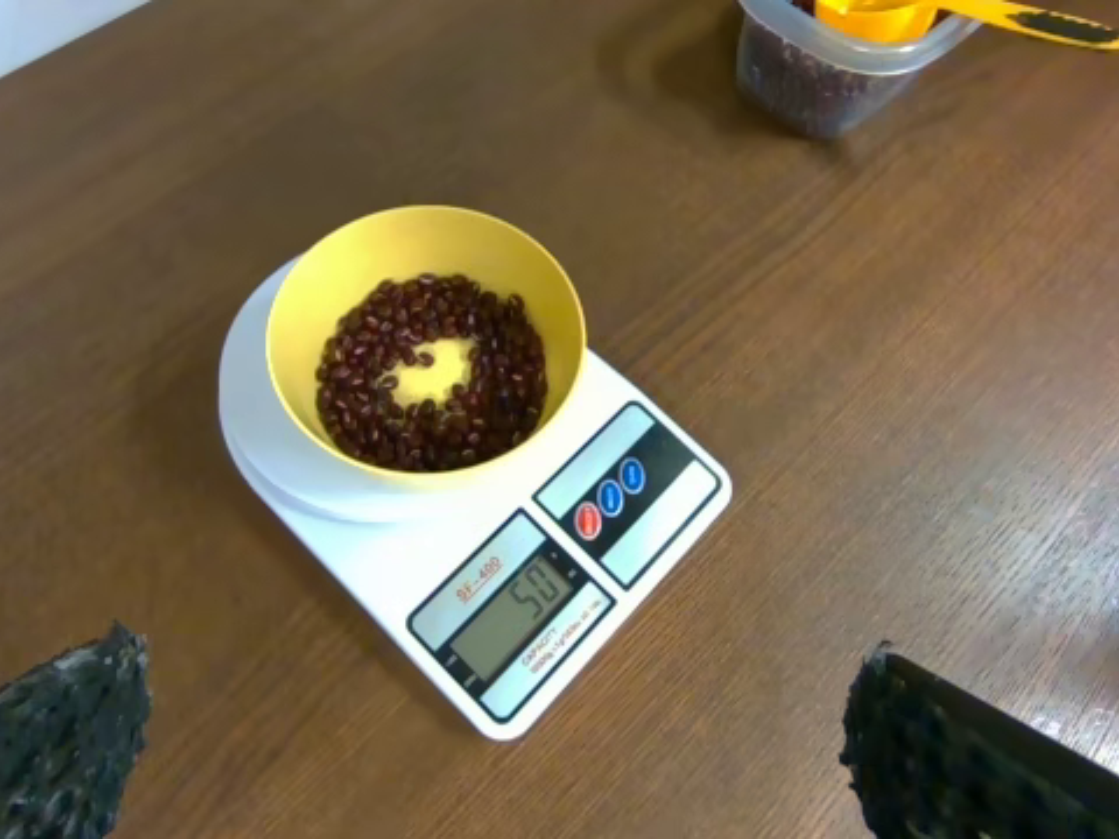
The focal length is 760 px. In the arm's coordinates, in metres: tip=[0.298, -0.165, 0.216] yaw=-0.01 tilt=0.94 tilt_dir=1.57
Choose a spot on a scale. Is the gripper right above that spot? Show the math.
Scale: at (500, 572)
Going straight down, the gripper lands at: (507, 773)
Gap right in the image ≈ -0.004 m
Gap up in the image ≈ 0.075 m
Image right, in the arm's axes = (cos(yaw), sin(yaw)) = (cos(-0.01), sin(-0.01)) = (1.000, -0.010)
Image up, in the arm's axes = (-sin(yaw), cos(yaw)) = (0.010, 1.000)
Move = gap right · image right + gap up · image up = -0.004 · (1.000, -0.010) + 0.075 · (0.010, 1.000) = (-0.003, 0.075) m
Target = tip + move = (0.298, -0.165) + (-0.003, 0.075) = (0.295, -0.090) m
Length of the move = √((-0.003)² + 0.075²) = 0.075 m
Lined up (within 0.02 m)? 0.075 ≥ 0.02, so no
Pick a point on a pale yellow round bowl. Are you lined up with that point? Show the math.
Pale yellow round bowl: at (402, 243)
Going straight down, the gripper lands at: (507, 773)
Gap right in the image ≈ -0.047 m
Gap up in the image ≈ 0.203 m
Image right, in the arm's axes = (cos(yaw), sin(yaw)) = (cos(-0.01), sin(-0.01)) = (1.000, -0.010)
Image up, in the arm's axes = (-sin(yaw), cos(yaw)) = (0.010, 1.000)
Move = gap right · image right + gap up · image up = -0.047 · (1.000, -0.010) + 0.203 · (0.010, 1.000) = (-0.045, 0.203) m
Target = tip + move = (0.298, -0.165) + (-0.045, 0.203) = (0.253, 0.038) m
Length of the move = √((-0.045)² + 0.203²) = 0.208 m
Lined up (within 0.02 m)? 0.208 ≥ 0.02, so no
